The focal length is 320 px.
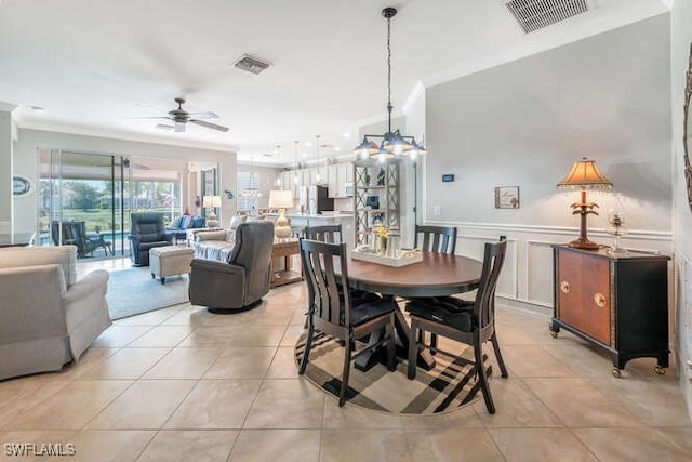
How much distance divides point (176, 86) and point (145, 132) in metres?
3.36

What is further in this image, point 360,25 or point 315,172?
point 315,172

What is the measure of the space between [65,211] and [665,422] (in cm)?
903

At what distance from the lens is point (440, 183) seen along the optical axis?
3.95 meters

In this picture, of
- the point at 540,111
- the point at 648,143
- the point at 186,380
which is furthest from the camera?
the point at 540,111

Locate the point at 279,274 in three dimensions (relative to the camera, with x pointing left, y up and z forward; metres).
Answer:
(1.06, -0.69, 5.03)

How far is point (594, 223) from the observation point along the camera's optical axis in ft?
9.54

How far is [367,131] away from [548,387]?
4760 mm

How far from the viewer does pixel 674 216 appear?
2455 millimetres

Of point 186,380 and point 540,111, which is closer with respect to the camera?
point 186,380

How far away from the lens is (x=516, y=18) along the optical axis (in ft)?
8.97

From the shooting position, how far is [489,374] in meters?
2.22

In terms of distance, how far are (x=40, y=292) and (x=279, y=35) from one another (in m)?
2.78

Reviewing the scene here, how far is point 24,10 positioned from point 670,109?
5236mm

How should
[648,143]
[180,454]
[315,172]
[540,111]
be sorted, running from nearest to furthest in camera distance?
[180,454]
[648,143]
[540,111]
[315,172]

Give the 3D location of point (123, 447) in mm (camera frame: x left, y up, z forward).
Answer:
(1115, -1085, 1582)

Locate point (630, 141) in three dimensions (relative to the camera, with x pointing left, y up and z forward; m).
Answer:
(-2.43, 0.76, 2.68)

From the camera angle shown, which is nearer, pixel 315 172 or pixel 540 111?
pixel 540 111

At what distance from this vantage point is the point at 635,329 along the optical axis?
2225mm

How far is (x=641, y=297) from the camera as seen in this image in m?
2.22

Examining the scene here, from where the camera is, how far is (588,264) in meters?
2.46

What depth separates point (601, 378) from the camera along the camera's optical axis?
7.16 feet

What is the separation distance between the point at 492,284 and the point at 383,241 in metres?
0.86
